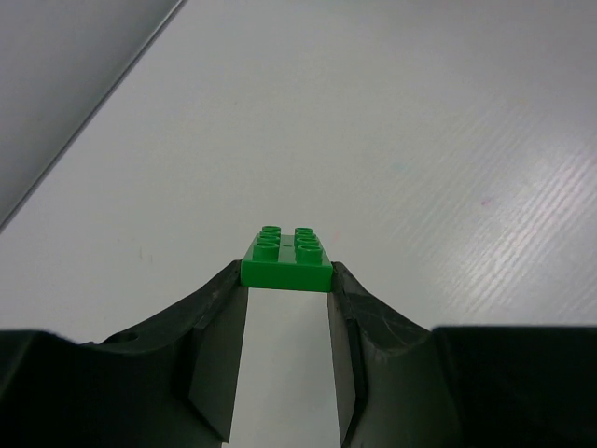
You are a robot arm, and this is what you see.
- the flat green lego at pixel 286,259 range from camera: 13.3 cm
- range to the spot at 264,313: 29.0 cm
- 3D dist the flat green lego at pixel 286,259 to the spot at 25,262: 45.0 cm
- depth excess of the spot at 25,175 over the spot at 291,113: 18.0 cm
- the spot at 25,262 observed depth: 43.8 cm
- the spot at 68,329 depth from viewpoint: 37.6 cm
